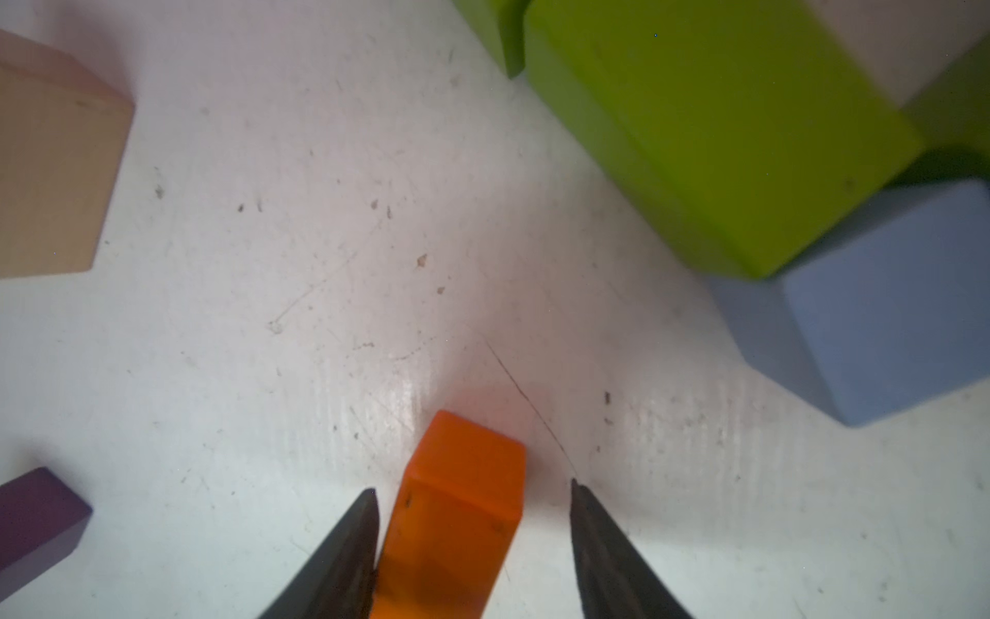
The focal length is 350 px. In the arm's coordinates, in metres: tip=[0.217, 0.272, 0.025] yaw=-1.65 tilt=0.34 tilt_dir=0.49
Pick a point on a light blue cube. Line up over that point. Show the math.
Light blue cube: at (883, 299)
Going straight down, the gripper lands at: (481, 507)
Error right in the picture ≈ 0.074 m
Error up in the picture ≈ 0.058 m
Picture right, in the arm's axes = (cos(yaw), sin(yaw)) = (cos(-1.65), sin(-1.65)) = (-0.079, -0.997)
Picture up, in the arm's axes = (-sin(yaw), cos(yaw)) = (0.997, -0.079)
Move = error right × picture right + error up × picture up = 0.074 × (-0.079, -0.997) + 0.058 × (0.997, -0.079) = (0.052, -0.078) m
Target = tip + move = (0.217, 0.272) + (0.052, -0.078) = (0.269, 0.194) m
Distance to move = √(0.052² + (-0.078)²) = 0.094 m
Lined up before moving (within 0.02 m)? 0.094 ≥ 0.02, so no
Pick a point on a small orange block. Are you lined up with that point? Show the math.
Small orange block: at (460, 515)
Going straight down, the gripper lands at: (481, 507)
Error right in the picture ≈ -0.002 m
Error up in the picture ≈ 0.009 m (measured in the arm's xy plane; from this camera angle, the point appears below the landing spot)
Picture right, in the arm's axes = (cos(yaw), sin(yaw)) = (cos(-1.65), sin(-1.65)) = (-0.079, -0.997)
Picture up, in the arm's axes = (-sin(yaw), cos(yaw)) = (0.997, -0.079)
Move = error right × picture right + error up × picture up = -0.002 × (-0.079, -0.997) + 0.009 × (0.997, -0.079) = (0.009, 0.001) m
Target = tip + move = (0.217, 0.272) + (0.009, 0.001) = (0.226, 0.273) m
Distance to move = √(0.009² + 0.001²) = 0.009 m
Lined up (within 0.02 m)? 0.009 < 0.02, so yes
